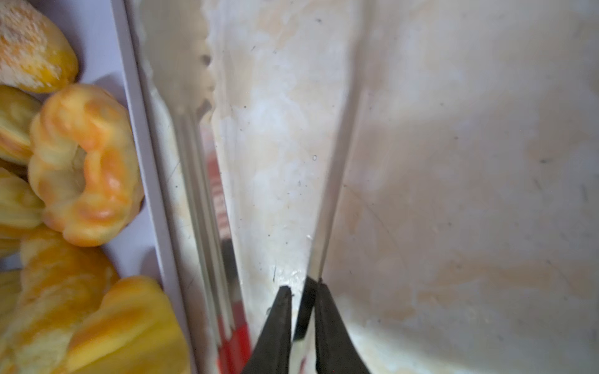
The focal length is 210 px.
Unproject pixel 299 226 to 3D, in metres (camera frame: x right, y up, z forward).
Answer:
(-0.002, -0.022, 0.114)

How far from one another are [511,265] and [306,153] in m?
0.097

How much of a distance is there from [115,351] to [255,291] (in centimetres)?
7.1

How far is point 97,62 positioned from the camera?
6.43 inches

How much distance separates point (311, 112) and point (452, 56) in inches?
2.50

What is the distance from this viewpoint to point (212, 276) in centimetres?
13.5

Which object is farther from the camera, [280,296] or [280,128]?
[280,128]

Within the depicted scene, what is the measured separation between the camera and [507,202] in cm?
8.3

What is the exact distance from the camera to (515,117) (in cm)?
8.1

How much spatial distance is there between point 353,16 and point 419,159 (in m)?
0.071

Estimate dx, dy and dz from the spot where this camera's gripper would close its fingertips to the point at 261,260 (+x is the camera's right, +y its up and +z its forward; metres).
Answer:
(-0.023, 0.008, 0.028)

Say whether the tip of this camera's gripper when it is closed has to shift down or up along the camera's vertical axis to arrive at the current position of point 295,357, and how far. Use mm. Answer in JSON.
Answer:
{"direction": "down", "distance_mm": 40}

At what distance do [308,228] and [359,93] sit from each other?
2.69 inches

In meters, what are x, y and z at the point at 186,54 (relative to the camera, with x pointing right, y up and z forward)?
(-0.076, 0.078, 0.135)

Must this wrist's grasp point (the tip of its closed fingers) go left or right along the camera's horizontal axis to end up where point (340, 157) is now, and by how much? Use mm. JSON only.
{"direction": "right", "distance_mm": 20}

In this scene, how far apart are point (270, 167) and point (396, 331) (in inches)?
3.88

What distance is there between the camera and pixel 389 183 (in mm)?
97

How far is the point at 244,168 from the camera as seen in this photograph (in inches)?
4.89

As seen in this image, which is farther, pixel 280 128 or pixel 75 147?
pixel 75 147

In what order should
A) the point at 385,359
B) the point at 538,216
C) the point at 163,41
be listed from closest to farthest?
1. the point at 538,216
2. the point at 385,359
3. the point at 163,41

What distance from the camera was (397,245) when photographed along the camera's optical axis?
0.320 feet

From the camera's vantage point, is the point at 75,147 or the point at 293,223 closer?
the point at 293,223

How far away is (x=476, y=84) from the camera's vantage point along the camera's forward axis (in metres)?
0.085

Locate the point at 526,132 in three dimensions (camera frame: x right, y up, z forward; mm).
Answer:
(85, 18, 80)

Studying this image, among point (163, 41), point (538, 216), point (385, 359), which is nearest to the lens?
point (538, 216)

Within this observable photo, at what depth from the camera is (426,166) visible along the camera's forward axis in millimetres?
92

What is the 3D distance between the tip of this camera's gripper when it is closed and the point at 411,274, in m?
0.051
